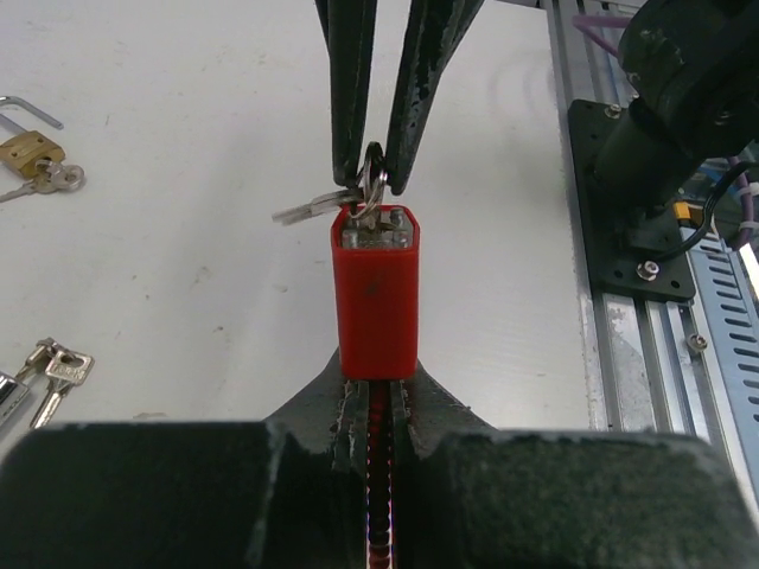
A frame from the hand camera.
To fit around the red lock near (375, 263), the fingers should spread 0.7 in.
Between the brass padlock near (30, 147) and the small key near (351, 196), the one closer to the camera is the small key.
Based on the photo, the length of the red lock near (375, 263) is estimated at 1.2 in.
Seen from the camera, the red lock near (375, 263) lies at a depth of 3.6 in.
